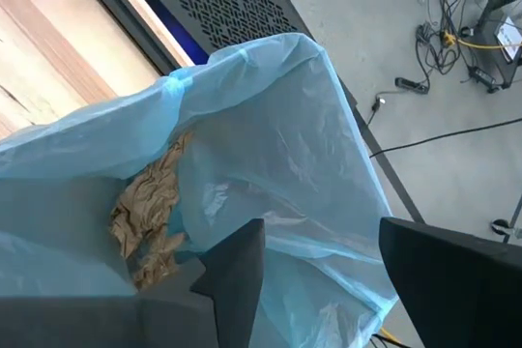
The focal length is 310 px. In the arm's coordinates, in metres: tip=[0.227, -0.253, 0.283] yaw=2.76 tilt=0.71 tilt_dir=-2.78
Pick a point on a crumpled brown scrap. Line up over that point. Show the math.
Crumpled brown scrap: pixel (151, 217)
Going straight down, the gripper lands at: (322, 228)
Error right in the picture ≈ -0.024 m
Error up in the picture ≈ -0.004 m
Picture right, in the arm's axes = (cos(yaw), sin(yaw)) = (cos(2.76), sin(2.76)) = (-0.928, 0.372)
Picture up, in the arm's axes = (-sin(yaw), cos(yaw)) = (-0.372, -0.928)
Move = error right · picture right + error up · picture up = -0.024 · (-0.928, 0.372) + (-0.004) · (-0.372, -0.928) = (0.024, -0.005) m
New position = tip + move = (0.227, -0.253) + (0.024, -0.005) = (0.251, -0.258) m
Distance to move = √(0.024² + (-0.005)²) = 0.025 m
Already lined up (within 0.02 m)? 0.025 ≥ 0.02, so no
